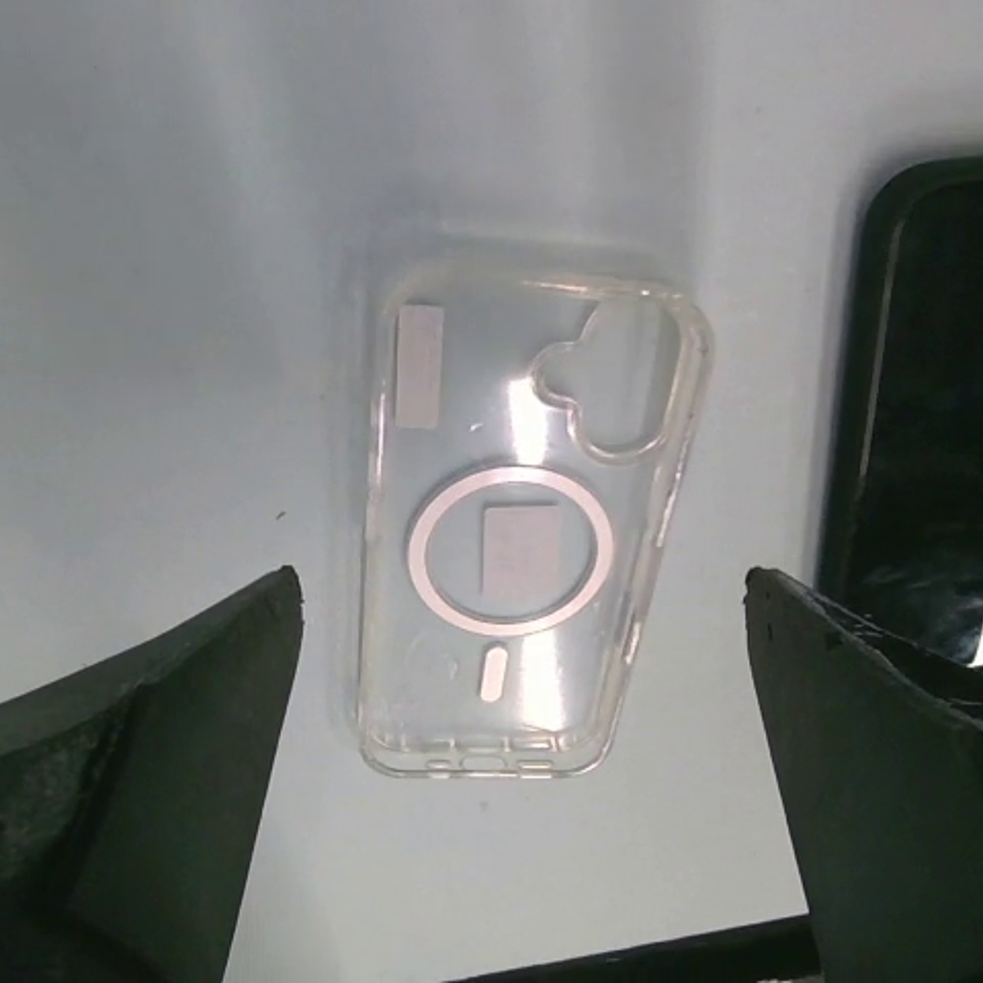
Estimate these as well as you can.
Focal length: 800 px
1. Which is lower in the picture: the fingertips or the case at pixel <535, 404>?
the fingertips
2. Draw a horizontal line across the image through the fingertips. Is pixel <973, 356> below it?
no
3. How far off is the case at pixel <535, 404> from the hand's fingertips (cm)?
6.1 cm
